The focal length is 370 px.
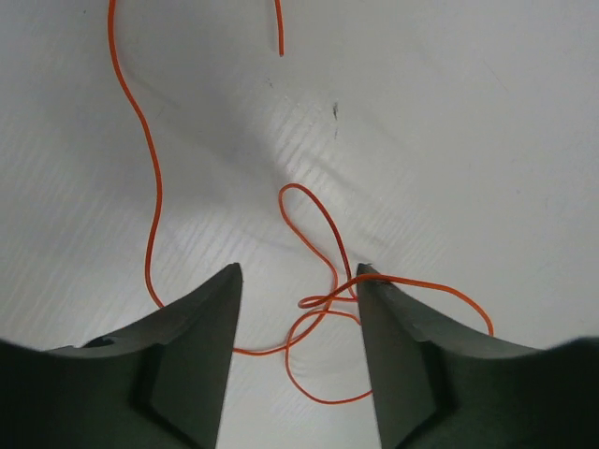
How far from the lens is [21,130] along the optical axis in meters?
0.140

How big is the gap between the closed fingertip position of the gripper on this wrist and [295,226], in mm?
46

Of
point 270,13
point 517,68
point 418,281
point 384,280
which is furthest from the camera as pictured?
point 418,281

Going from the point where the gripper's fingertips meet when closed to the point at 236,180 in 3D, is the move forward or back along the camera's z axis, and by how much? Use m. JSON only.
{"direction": "forward", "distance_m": 0.022}

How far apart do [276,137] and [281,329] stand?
112mm

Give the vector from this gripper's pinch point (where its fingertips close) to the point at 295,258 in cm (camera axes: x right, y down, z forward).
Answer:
(-0.2, -0.2, 5.0)

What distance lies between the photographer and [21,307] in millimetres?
168

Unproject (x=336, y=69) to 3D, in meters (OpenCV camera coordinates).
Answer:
(0.016, -0.072, 0.164)

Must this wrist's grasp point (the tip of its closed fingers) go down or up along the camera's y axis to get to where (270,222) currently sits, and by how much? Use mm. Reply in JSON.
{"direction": "up", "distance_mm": 21}

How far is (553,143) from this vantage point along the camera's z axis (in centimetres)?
21.8

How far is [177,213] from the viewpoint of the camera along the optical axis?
17.0cm

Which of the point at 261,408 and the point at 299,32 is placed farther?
the point at 261,408

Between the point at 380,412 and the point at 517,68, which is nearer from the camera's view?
the point at 380,412

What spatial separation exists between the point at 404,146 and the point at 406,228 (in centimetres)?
4.9

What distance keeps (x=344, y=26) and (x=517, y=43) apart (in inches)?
3.72

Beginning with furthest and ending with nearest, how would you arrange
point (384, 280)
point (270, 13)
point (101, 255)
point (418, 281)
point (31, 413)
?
point (418, 281), point (101, 255), point (270, 13), point (384, 280), point (31, 413)

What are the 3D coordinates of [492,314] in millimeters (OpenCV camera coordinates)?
(141, 62, 269)

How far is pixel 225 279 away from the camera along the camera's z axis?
0.401 feet

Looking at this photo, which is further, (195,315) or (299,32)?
(299,32)

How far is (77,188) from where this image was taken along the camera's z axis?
6.05 inches

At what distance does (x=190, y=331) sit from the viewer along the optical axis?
84 millimetres

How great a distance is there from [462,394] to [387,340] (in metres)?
0.046

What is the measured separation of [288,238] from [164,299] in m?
0.071

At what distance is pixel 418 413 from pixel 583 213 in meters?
0.253

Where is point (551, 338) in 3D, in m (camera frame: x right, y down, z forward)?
(0.211, 0.091, 0.306)

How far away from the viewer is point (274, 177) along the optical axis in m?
0.177

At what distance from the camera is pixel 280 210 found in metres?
0.185
